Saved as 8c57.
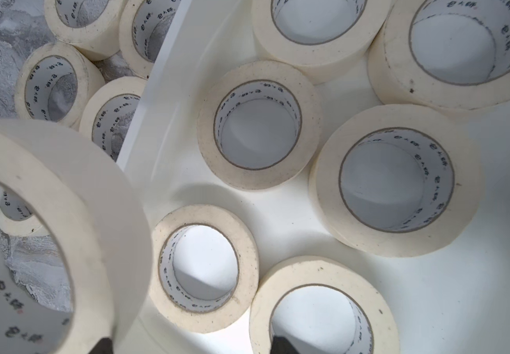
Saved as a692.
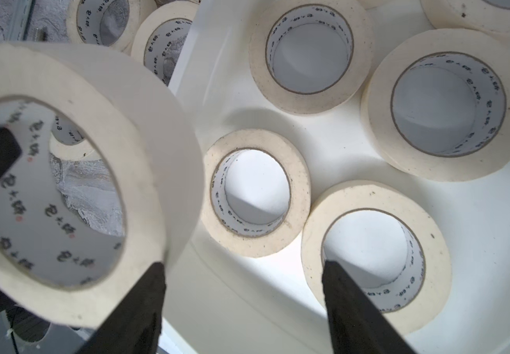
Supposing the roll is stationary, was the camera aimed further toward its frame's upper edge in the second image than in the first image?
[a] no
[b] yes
a
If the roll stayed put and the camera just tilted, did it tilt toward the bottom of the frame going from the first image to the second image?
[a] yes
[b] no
a
